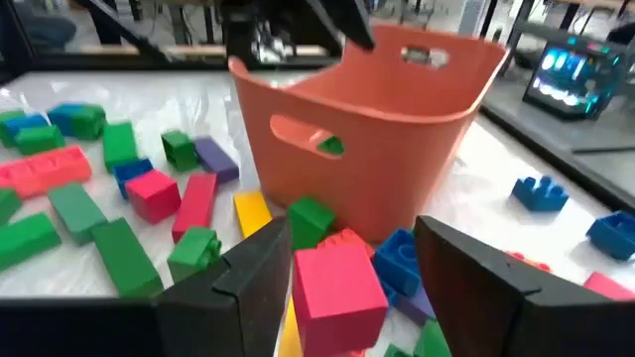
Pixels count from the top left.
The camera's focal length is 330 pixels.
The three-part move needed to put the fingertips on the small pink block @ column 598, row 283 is 0.18 m right, 0.09 m down and 0.09 m forward.
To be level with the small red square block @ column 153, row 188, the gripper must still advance 0.15 m.
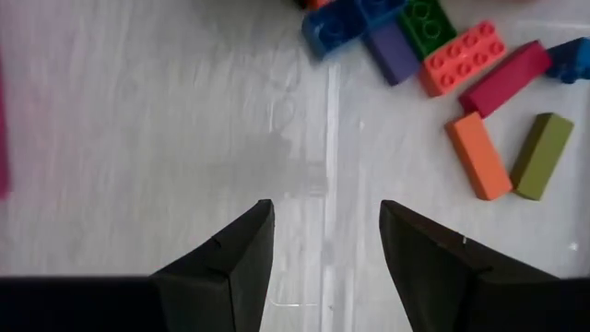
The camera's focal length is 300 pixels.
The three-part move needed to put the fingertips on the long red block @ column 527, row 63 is 0.18 m right, 0.05 m up and 0.17 m forward.
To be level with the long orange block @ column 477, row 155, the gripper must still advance 0.14 m.
